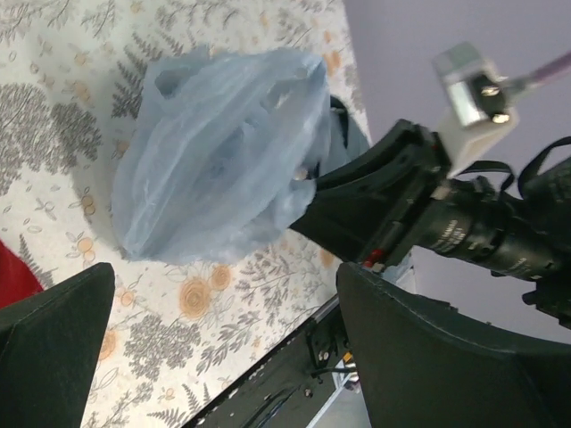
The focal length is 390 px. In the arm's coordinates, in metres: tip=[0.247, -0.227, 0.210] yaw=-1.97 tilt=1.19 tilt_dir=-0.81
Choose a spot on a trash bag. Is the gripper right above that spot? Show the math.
Trash bag: at (232, 137)
Where the gripper would land: (41, 269)
Gap right in the image ≈ 0.070 m
Gap up in the image ≈ 0.087 m
Image right, in the arm's axes = (cos(yaw), sin(yaw)) = (cos(-1.97), sin(-1.97)) = (-0.389, -0.921)
Image up, in the arm's axes = (-sin(yaw), cos(yaw)) = (0.921, -0.389)
Move = gap right × image right + gap up × image up = 0.070 × (-0.389, -0.921) + 0.087 × (0.921, -0.389) = (0.053, -0.098) m
New position = tip + move = (0.247, -0.227) + (0.053, -0.098) = (0.300, -0.325) m
Distance to move = √(0.053² + (-0.098)²) = 0.111 m
Lined up (within 0.02 m)? 0.111 ≥ 0.02, so no
